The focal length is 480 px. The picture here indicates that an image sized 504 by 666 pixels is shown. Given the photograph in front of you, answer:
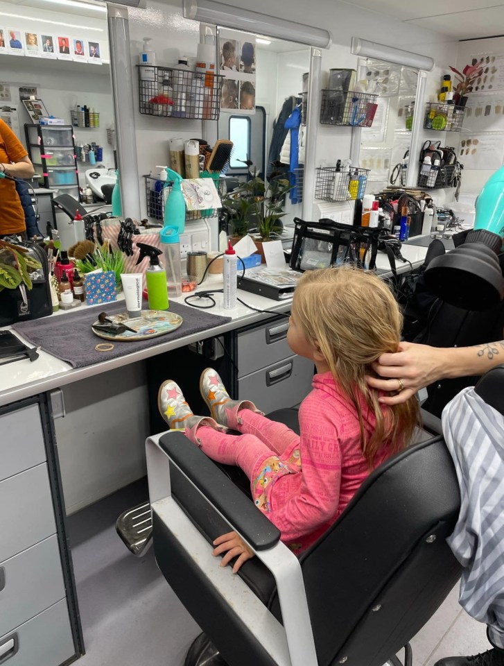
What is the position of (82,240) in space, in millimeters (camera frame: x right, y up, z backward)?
(-681, 373, -1944)

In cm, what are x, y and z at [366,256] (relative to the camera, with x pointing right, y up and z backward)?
(55, 37, -231)

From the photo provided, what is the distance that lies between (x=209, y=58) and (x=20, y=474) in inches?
70.3

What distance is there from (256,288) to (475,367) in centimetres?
109

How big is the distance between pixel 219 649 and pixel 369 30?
3.16m

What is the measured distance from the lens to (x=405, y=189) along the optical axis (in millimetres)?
3551

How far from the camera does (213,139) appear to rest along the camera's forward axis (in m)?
2.23

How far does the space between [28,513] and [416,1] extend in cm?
302

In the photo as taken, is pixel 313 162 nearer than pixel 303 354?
No

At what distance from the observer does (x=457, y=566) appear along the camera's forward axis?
823 millimetres

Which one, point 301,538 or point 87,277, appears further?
point 87,277

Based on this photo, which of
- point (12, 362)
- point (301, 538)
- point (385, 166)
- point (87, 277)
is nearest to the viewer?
point (301, 538)

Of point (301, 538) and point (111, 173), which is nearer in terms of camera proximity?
point (301, 538)

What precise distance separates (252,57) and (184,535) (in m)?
2.16

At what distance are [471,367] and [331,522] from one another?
48 cm

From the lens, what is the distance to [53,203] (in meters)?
1.87

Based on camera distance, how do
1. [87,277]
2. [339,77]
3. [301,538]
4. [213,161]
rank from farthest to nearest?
[339,77], [213,161], [87,277], [301,538]

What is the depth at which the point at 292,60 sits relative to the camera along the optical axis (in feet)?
8.32

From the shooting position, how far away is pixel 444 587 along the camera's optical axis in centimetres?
87

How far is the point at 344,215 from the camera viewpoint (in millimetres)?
3090

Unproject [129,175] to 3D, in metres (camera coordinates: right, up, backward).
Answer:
(-0.51, 0.65, -2.01)

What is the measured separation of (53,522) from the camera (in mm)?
1338

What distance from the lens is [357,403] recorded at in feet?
3.29
